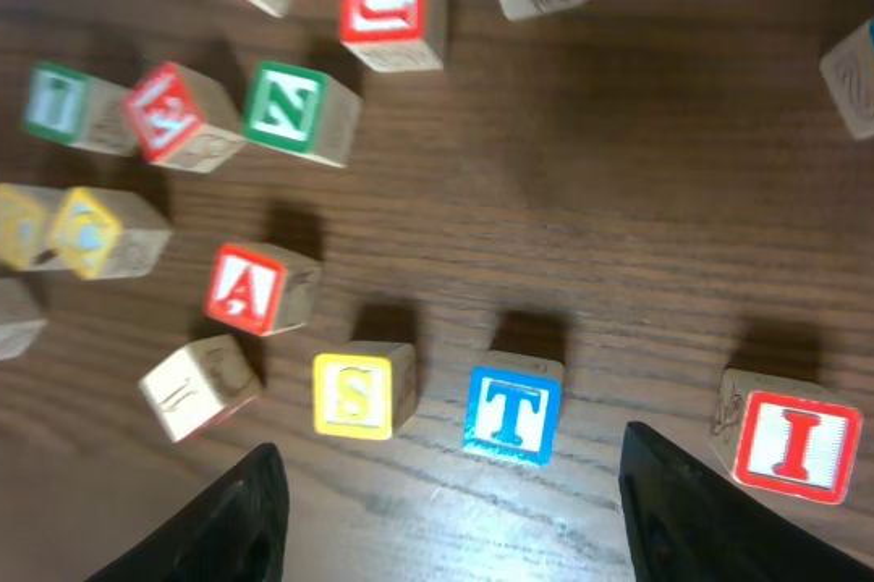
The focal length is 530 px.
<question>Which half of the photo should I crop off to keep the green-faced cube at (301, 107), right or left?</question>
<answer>right</answer>
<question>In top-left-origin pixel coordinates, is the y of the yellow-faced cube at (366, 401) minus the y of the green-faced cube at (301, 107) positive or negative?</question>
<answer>positive</answer>
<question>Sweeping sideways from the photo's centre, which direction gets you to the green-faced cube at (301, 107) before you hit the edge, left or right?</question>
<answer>left</answer>
